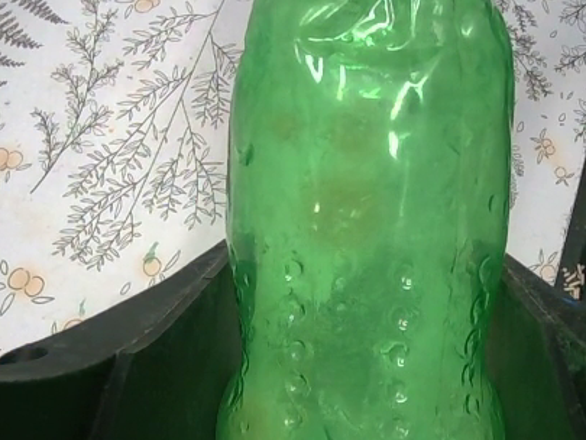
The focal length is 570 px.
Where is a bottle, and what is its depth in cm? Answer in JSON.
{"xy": [372, 120], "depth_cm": 9.6}
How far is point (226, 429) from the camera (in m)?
0.10
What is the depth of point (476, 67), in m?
0.10
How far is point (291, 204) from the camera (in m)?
0.10
